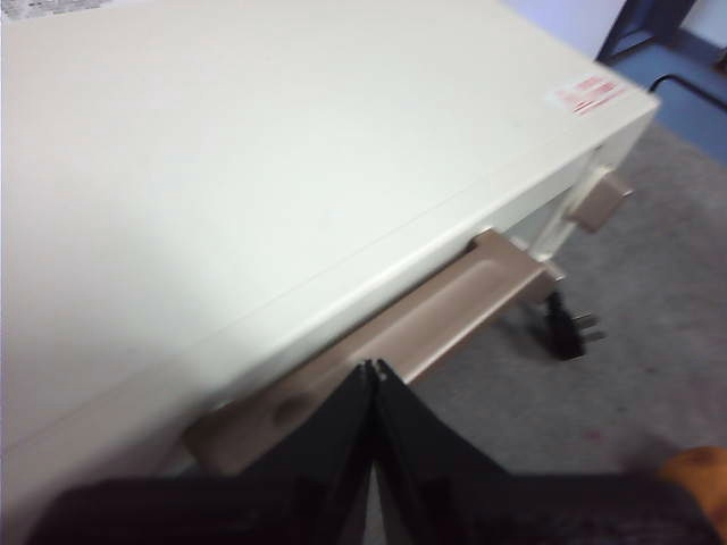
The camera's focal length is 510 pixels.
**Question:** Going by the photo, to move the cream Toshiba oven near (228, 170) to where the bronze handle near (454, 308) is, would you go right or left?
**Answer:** right

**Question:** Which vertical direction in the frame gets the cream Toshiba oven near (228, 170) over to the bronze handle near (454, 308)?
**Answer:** down

